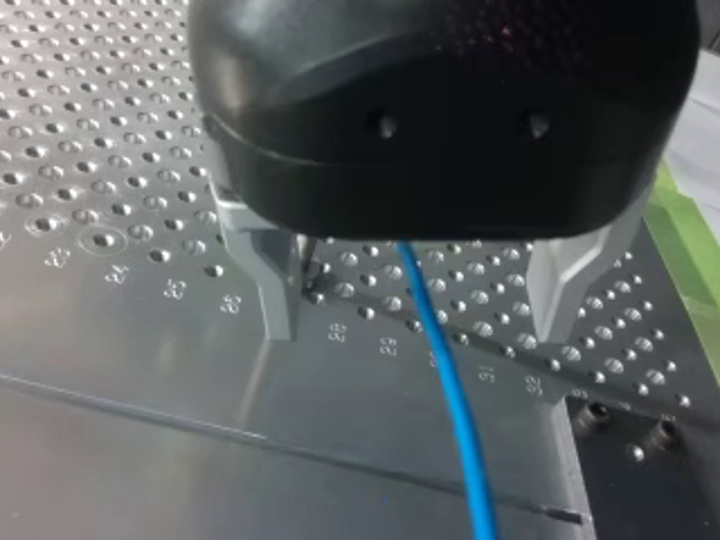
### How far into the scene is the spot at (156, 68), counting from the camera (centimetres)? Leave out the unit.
35.5

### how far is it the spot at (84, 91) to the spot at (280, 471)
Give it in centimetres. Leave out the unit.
21.1

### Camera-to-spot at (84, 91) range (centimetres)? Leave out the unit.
31.9

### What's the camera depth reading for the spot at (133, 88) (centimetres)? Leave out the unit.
33.4

